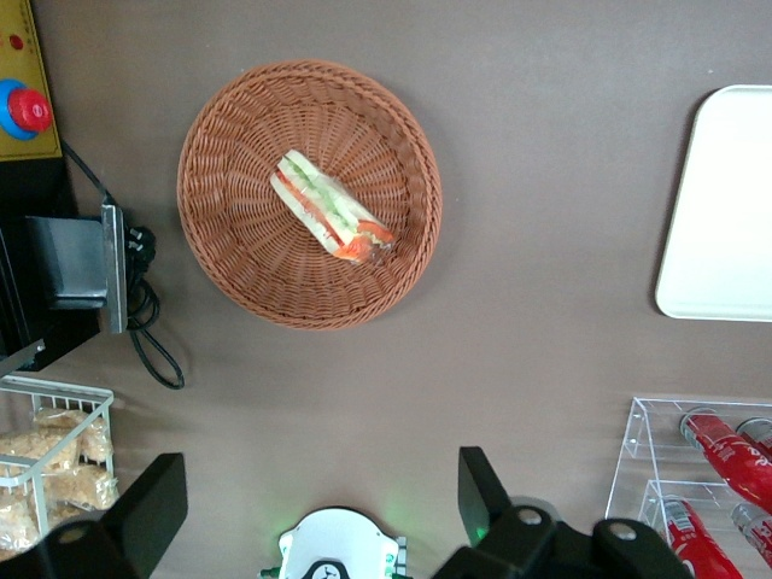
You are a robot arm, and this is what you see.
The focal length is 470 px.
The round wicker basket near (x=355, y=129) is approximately 288 mm in width.
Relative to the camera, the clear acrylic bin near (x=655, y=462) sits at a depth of 656 mm.
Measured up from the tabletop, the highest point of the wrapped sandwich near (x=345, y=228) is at 130 mm.
